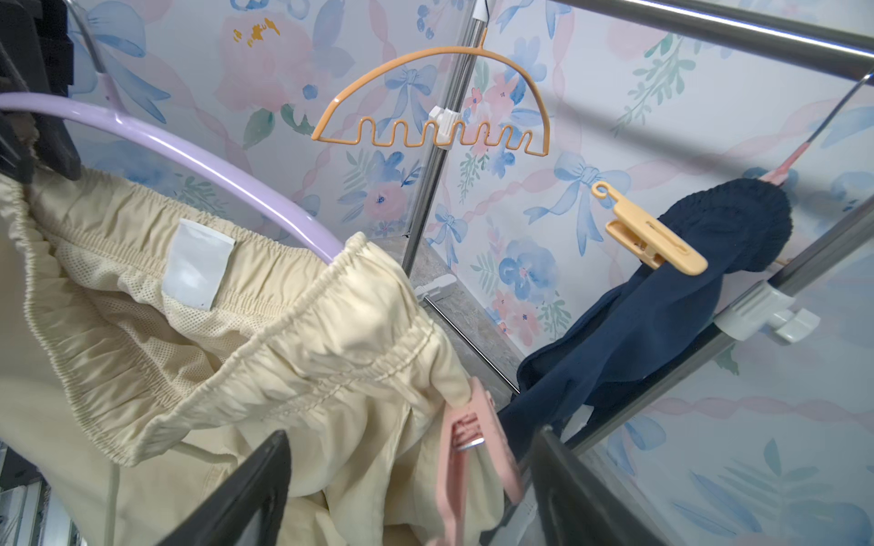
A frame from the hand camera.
- I need the cream shorts seen at (284, 341) at the pink clothespin seen at (473, 444). Do I move it left or right in the picture?
- Right
- To get the cream shorts seen at (284, 341) to the pink clothespin seen at (473, 444), which way does it have to go in the frame: down or up?
- Down
